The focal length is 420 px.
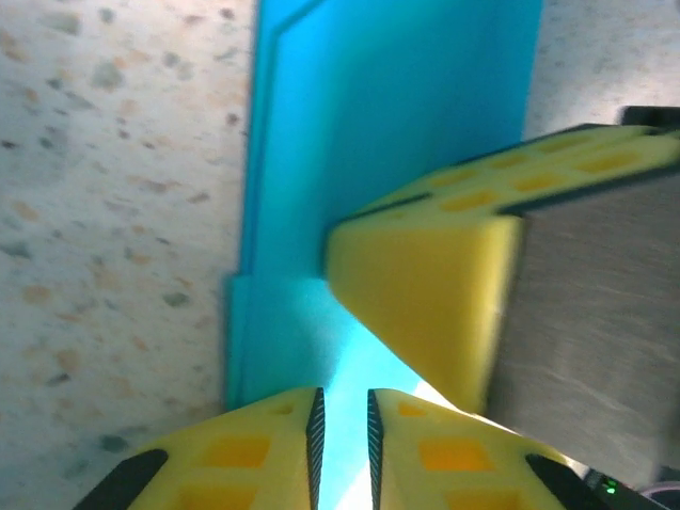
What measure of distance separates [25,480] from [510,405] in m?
0.08

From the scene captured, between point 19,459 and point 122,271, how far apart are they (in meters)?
0.03

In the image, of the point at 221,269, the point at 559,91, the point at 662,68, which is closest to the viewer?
the point at 221,269

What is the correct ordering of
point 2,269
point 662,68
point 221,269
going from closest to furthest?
point 2,269
point 221,269
point 662,68

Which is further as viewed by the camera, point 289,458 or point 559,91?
point 559,91

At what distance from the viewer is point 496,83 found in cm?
11.6

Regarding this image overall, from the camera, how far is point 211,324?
7.7 cm

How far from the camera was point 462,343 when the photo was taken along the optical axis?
6.6 centimetres

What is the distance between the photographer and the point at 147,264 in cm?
6.6

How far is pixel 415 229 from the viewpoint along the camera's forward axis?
68 millimetres

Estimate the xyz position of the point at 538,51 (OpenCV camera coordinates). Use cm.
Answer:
(6.2, -6.3, 12.7)

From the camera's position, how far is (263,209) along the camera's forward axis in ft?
0.25

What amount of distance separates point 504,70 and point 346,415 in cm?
10.5

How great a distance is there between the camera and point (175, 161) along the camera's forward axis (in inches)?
2.54

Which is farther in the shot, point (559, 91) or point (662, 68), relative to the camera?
point (662, 68)

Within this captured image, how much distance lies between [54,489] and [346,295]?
0.190 ft

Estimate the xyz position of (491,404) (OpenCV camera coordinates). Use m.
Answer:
(0.025, 0.025, 0.069)

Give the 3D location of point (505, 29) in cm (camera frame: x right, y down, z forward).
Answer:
(4.5, -6.2, 11.2)

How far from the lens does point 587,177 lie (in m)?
0.06

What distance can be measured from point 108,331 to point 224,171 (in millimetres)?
32

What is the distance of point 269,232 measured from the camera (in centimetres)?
7.7
